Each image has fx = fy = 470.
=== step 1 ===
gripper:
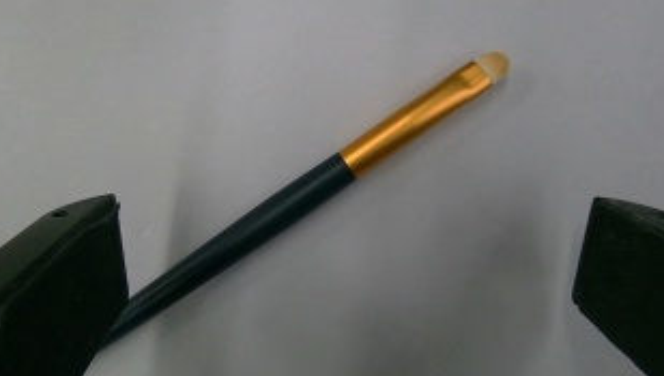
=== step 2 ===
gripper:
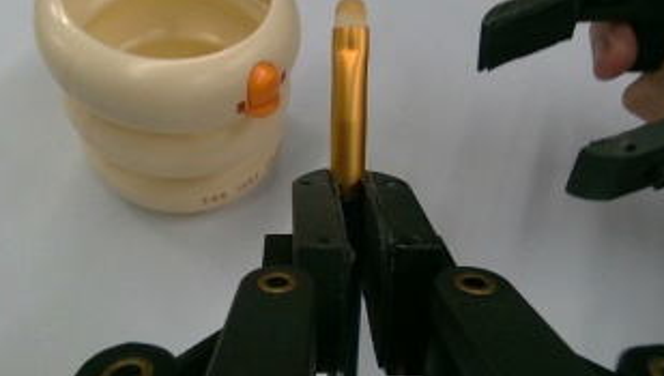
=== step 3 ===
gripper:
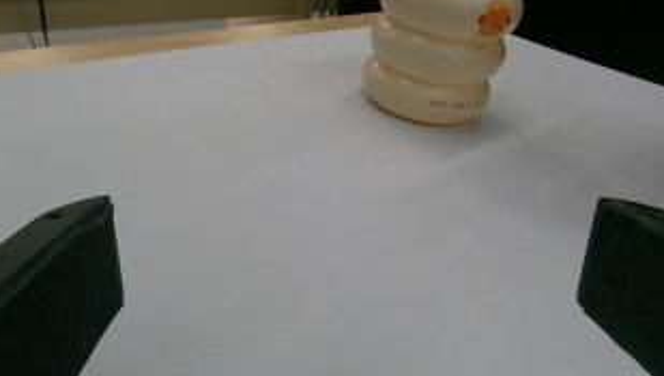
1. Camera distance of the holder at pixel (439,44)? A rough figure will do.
13 in
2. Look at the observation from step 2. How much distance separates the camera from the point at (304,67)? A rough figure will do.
12 in
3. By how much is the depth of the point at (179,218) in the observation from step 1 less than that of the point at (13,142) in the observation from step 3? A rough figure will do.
6 in
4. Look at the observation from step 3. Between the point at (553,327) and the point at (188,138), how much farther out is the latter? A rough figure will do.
3 in
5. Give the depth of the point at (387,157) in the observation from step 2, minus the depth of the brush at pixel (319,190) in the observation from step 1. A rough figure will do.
7 in
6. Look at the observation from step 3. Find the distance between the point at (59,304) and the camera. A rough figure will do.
3 in
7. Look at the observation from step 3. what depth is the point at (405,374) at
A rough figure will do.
7 in
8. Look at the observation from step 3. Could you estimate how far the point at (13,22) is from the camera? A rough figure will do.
51 in
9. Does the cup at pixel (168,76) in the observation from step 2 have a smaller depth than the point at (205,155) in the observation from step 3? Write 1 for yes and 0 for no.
1
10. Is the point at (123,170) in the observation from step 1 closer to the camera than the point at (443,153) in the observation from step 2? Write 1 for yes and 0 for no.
1
